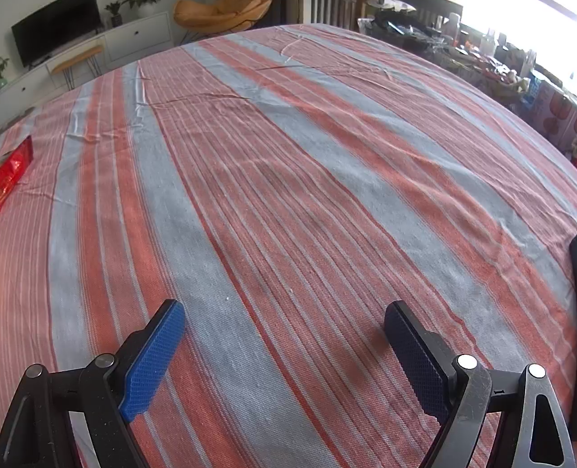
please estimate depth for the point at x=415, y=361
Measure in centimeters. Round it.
about 8 cm
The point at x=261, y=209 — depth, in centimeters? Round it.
about 15 cm
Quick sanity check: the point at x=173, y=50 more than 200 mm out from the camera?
yep
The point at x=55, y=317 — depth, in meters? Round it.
about 0.11 m
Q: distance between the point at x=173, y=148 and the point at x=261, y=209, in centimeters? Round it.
about 9 cm
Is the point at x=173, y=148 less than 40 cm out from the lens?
yep
